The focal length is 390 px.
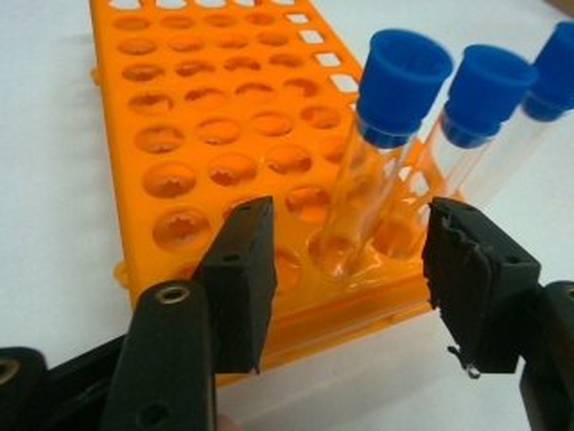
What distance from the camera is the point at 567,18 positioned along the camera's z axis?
39.5 centimetres

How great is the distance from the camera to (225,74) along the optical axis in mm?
186

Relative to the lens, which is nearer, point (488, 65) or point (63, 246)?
point (488, 65)

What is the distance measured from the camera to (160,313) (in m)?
0.068

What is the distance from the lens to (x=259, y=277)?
0.082m

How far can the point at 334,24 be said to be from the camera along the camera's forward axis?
33.1 centimetres

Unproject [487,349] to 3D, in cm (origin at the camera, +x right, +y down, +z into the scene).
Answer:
(4.0, 2.6, 7.4)

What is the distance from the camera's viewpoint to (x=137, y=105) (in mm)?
170

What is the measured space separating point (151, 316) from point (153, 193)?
81 millimetres

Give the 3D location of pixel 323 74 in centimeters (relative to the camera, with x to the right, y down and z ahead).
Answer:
(1.9, -7.0, 19.4)

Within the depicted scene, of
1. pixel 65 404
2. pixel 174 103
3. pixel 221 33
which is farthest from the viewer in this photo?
pixel 221 33

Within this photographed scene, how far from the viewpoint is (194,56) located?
0.631 feet

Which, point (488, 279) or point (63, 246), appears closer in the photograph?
point (488, 279)

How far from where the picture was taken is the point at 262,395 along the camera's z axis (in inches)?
5.69

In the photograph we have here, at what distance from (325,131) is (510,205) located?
0.127m

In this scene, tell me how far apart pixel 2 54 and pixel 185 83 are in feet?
0.529

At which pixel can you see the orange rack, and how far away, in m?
(205,135), 0.160 m

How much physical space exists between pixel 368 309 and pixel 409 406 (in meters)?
0.053
